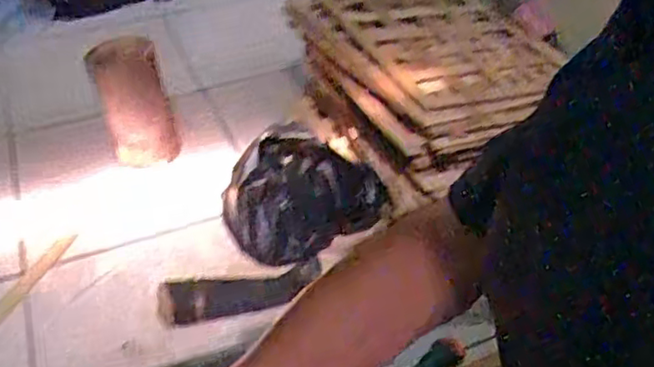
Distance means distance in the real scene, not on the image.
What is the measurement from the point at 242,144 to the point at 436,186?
1.531 feet

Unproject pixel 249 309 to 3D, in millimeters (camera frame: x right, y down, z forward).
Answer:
(-84, 135, 690)

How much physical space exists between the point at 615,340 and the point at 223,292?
395mm

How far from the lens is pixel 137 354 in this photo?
648 mm

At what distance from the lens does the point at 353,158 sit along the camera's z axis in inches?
31.42

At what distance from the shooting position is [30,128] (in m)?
0.933

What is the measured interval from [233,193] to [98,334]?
217mm

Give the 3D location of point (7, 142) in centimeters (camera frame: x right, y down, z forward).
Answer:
(-46.0, -5.9, 92.2)

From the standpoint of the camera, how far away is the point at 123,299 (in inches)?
26.40

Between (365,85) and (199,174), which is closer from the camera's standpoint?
(365,85)

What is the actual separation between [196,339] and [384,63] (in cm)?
37.1

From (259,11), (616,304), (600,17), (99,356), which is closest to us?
(616,304)

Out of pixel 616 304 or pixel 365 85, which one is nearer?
pixel 616 304

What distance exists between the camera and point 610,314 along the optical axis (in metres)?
0.460

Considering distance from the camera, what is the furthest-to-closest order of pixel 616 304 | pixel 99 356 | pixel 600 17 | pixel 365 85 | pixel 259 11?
pixel 259 11 > pixel 600 17 > pixel 365 85 > pixel 99 356 > pixel 616 304

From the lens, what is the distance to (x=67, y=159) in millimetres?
972

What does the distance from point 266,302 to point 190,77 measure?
1.453ft

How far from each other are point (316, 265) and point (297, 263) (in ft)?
0.074

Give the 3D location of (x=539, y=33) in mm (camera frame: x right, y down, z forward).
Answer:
(272, -192, 819)

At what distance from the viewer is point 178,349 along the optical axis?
657mm

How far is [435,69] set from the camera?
2.455ft

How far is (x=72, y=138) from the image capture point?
3.139 feet
